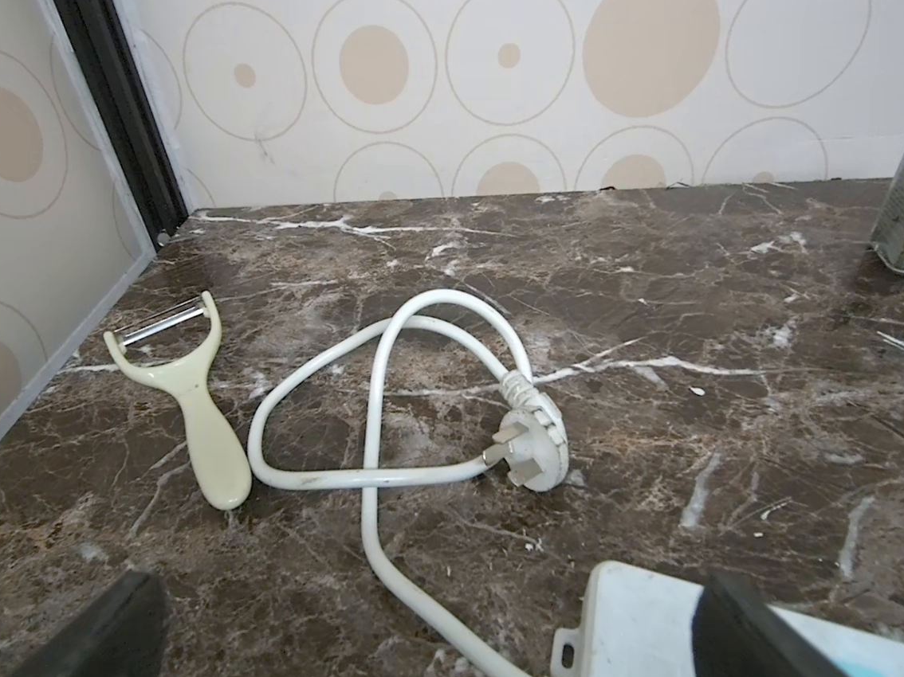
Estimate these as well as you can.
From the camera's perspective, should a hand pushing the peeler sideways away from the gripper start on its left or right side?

right

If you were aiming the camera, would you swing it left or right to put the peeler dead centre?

left

